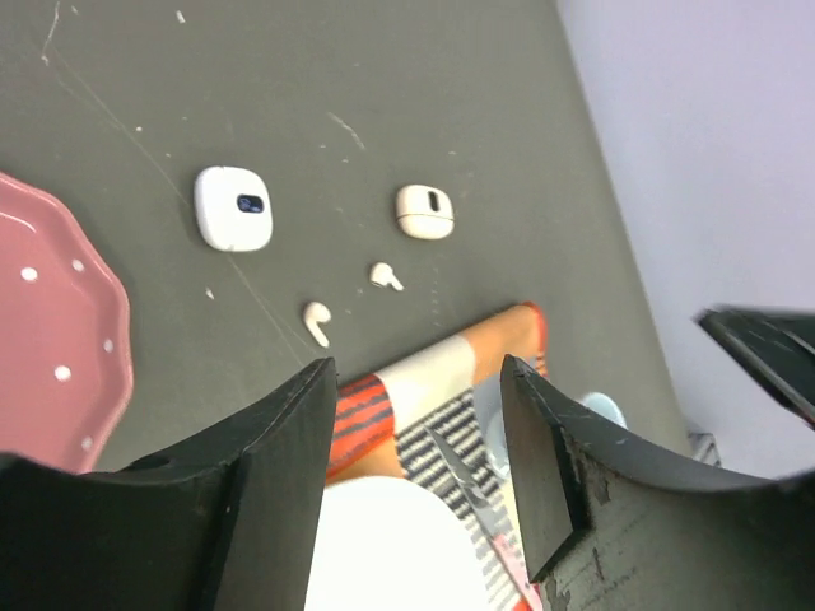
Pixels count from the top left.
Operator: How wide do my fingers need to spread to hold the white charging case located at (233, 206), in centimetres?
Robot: 4.4
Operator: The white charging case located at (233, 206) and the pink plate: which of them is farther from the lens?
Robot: white charging case
